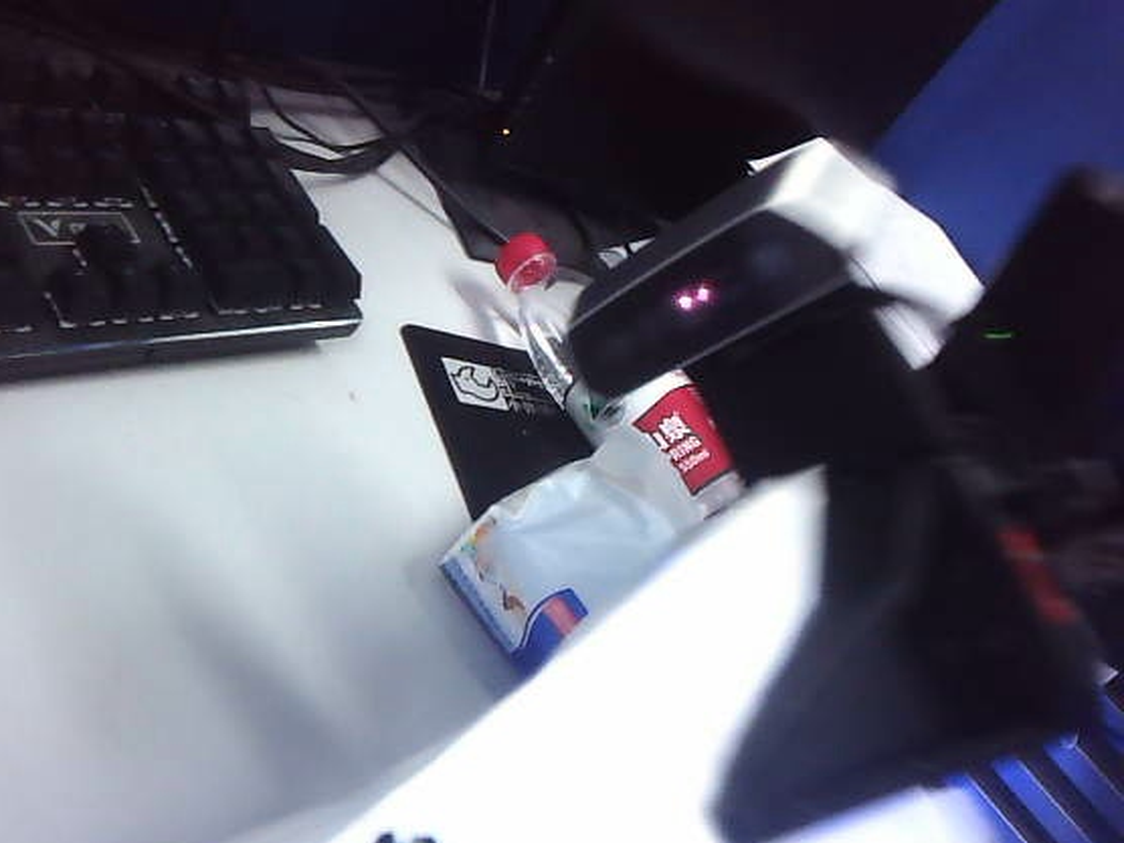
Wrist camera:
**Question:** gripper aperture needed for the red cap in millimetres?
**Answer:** about 32 millimetres

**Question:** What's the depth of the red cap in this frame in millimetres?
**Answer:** about 505 millimetres

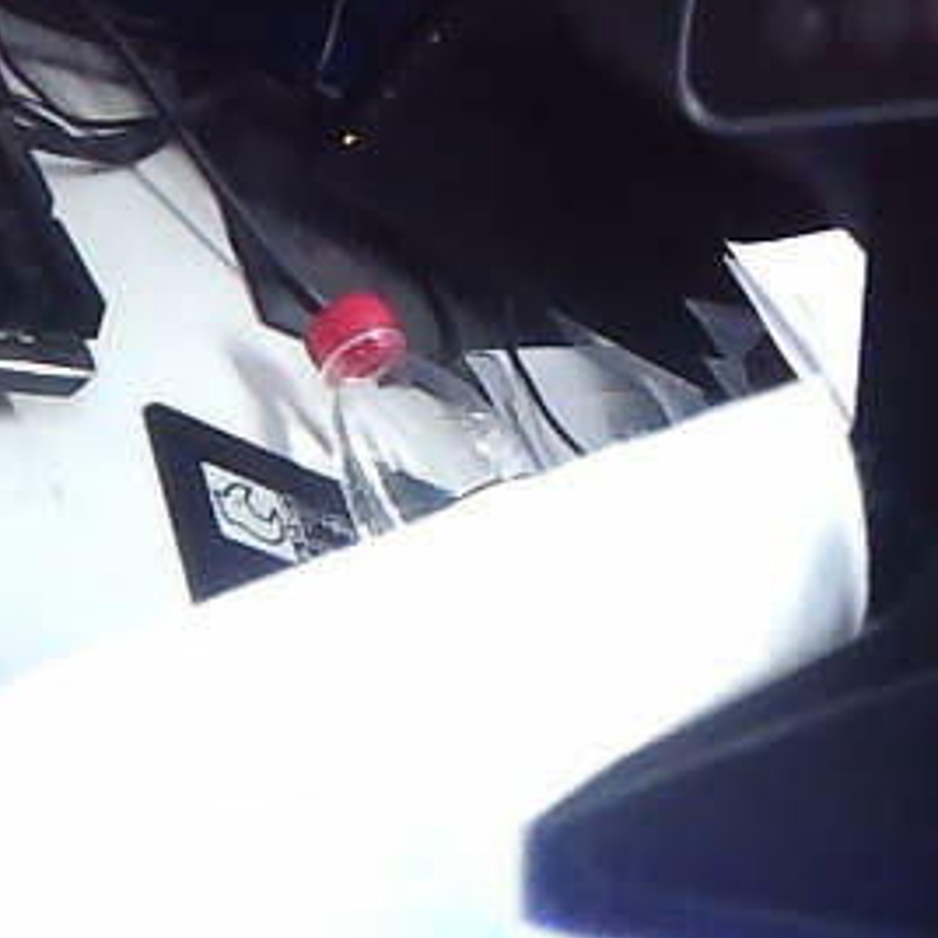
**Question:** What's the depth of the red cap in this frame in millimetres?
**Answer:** about 543 millimetres

